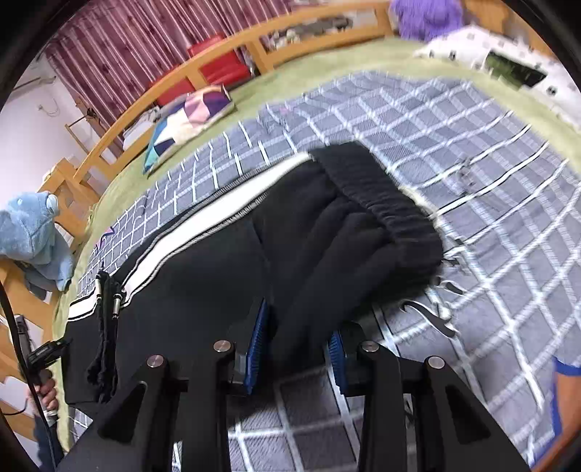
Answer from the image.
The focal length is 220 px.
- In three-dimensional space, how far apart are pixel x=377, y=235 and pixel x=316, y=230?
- 3.5 centimetres
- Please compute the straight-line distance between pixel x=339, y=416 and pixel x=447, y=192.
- 20.2 centimetres
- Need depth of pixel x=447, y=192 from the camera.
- 16.7 centimetres
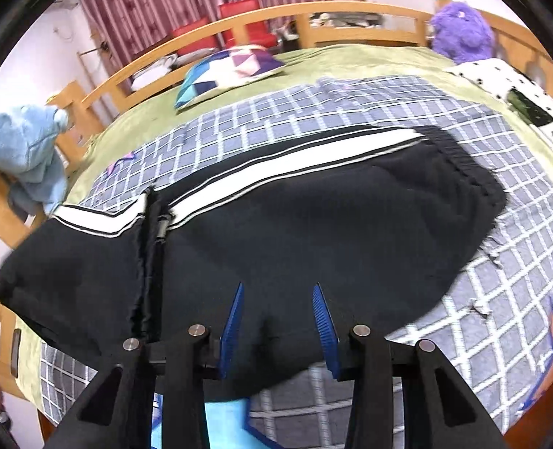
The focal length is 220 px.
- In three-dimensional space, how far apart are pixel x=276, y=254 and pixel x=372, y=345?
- 14.4 centimetres
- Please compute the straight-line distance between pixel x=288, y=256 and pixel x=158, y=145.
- 44.4 centimetres
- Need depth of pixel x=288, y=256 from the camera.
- 20.0 centimetres
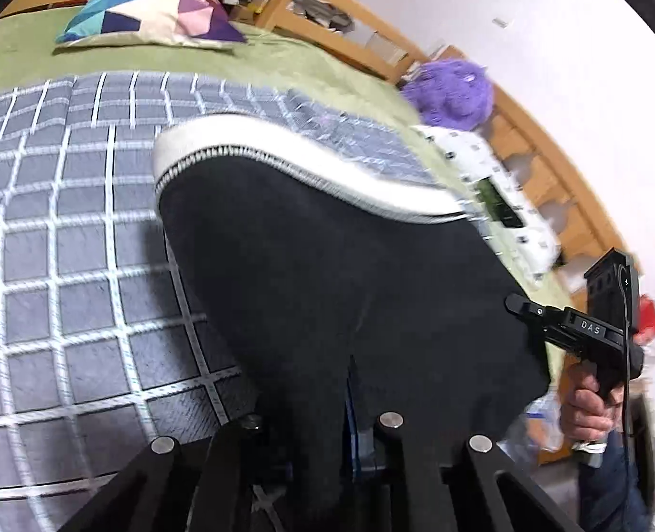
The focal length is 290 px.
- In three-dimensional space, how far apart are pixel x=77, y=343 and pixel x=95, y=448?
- 5.8 centimetres
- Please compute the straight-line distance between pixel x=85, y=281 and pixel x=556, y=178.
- 136.5 centimetres
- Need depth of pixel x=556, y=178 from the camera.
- 88.7 centimetres
